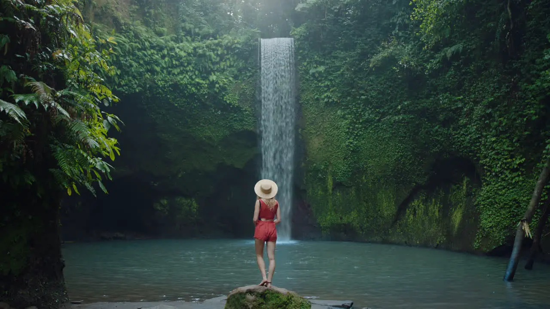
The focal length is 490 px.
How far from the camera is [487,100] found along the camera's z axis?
12781 mm

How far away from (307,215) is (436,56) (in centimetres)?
703

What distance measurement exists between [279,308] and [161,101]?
13.7 m

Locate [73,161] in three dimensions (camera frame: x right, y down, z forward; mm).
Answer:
(-2343, 78, 5695)

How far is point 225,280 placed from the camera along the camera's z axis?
28.1ft

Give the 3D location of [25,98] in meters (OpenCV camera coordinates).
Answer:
(-2.64, -0.59, 5.19)

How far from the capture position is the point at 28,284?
555 centimetres

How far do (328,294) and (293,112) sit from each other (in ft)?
38.7

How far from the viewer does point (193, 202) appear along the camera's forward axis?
1881cm

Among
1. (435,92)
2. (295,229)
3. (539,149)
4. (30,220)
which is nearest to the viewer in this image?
(30,220)

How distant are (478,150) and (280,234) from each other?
7658mm

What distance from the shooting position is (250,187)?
18938 mm

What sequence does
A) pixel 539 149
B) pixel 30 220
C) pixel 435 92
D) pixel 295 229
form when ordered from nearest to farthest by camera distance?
pixel 30 220
pixel 539 149
pixel 435 92
pixel 295 229

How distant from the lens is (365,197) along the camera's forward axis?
16.3m

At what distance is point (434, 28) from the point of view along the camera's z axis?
14125mm

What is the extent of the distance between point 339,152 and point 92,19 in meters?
9.28

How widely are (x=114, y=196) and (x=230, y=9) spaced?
30.3ft

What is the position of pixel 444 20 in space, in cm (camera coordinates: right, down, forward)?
(477, -378, 1380)

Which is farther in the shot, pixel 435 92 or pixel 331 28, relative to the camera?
pixel 331 28

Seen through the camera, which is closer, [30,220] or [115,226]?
[30,220]

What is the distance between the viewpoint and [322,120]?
58.4 ft

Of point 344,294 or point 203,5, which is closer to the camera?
point 344,294

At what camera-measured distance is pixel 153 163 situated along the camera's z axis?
18.1m
